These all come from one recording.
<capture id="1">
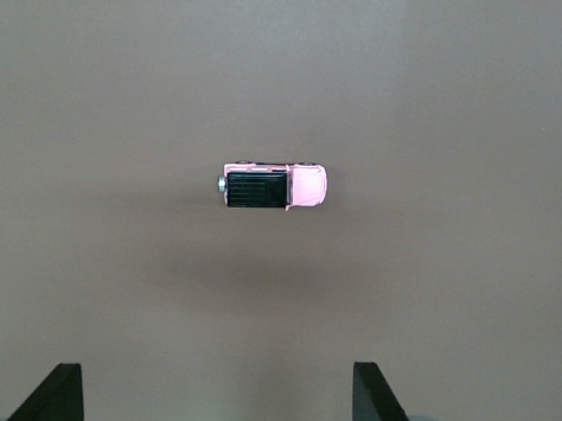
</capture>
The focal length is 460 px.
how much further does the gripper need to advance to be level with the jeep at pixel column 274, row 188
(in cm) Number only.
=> 38.4
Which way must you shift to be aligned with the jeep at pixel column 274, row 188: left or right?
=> right
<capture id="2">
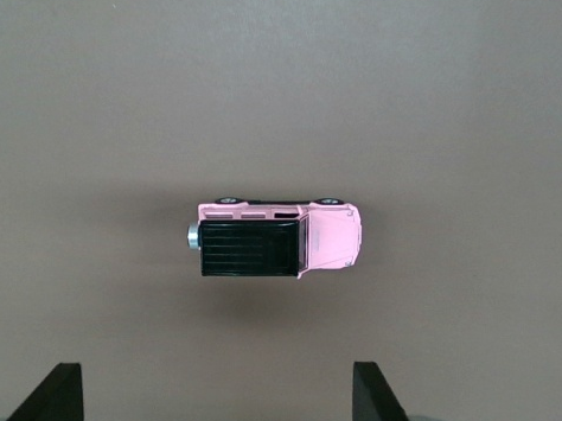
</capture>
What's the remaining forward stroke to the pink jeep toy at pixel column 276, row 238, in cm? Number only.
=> 16.8
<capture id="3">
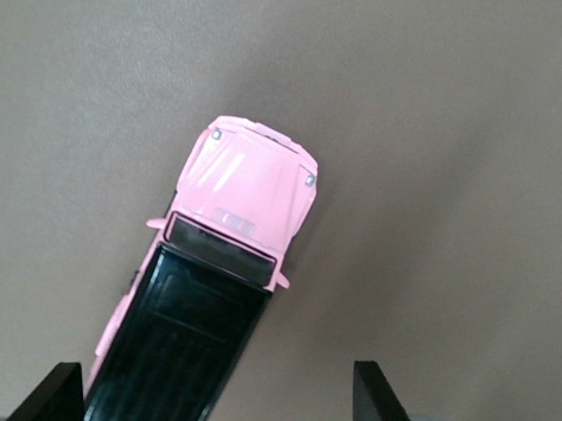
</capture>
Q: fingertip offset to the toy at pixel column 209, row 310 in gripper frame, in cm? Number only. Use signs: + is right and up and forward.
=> (-0.3, 2.3, -0.5)
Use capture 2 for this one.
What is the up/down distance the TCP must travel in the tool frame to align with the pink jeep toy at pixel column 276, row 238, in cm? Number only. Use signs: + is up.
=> 1.8
